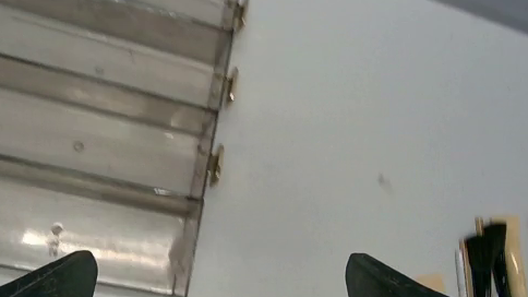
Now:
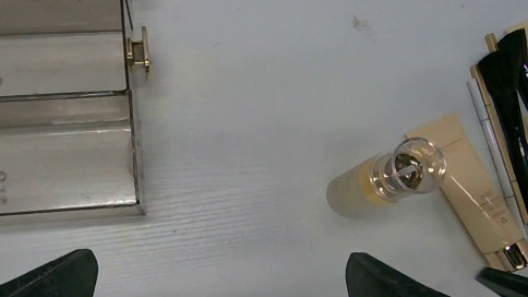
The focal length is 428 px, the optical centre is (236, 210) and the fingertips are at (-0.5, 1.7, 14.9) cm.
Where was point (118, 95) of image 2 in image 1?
[191, 201]
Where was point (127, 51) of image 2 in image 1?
[206, 164]
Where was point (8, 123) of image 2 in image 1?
[80, 188]
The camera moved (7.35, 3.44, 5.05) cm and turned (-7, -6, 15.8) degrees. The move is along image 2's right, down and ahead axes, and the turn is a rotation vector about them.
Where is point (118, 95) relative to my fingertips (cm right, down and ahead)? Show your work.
Same point in image 1: (191, 201)
Lens distortion: small
With the camera's turn undone = (191, 201) rotated by (7, 6, -15.8) degrees = (227, 156)
Disparity in x = 227 - 118 = 109 px
Pixels from centre = 227 - 236 = -9 px
Depth = (focal length · move right - pixels from centre · move ahead) / disparity = (428 · 7.35 - (-9) · 5.05) / 109 = (3145.8 - (-45.45)) / 109 = 3191.25 / 109 = 29.3 cm
Right of the camera = (x - centre x) · depth / focal length = (118 - 236) · 29.3 / 428 = -8.1 cm
Down from the camera = (y - centre y) · depth / focal length = (95 - 210) · 29.3 / 428 = -7.9 cm
Offset = (right, down, depth) - fingertips = (-8.1, -7.9, 29.3) - (-0.5, 1.7, 14.9) = (-7.6, -9.6, 14.4) cm
Between the fingers? no
